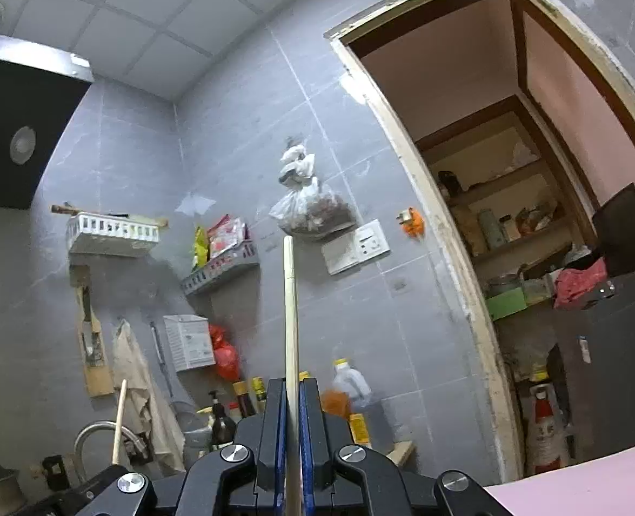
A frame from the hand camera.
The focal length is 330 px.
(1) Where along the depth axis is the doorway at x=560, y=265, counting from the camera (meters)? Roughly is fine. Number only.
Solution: 1.54
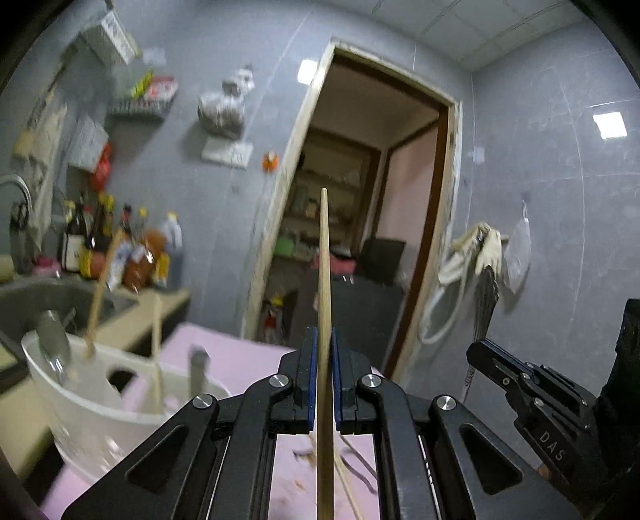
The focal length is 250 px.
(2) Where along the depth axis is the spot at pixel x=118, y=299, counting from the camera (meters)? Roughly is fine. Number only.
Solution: 0.48
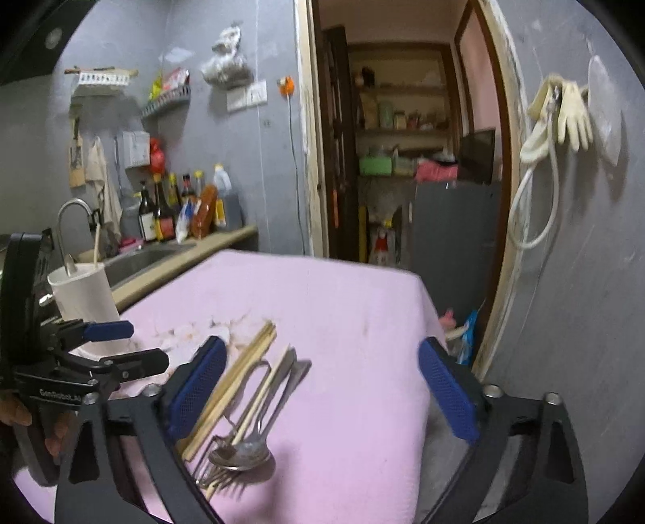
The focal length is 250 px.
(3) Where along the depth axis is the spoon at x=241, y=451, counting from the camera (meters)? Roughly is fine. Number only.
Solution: 0.14
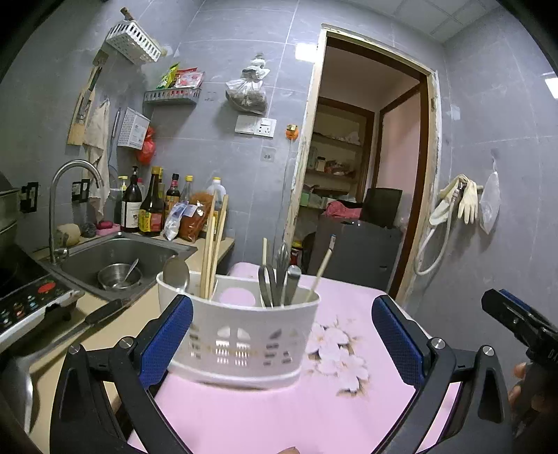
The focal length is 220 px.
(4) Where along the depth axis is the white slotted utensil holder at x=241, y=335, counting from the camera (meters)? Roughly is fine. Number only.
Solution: 0.20
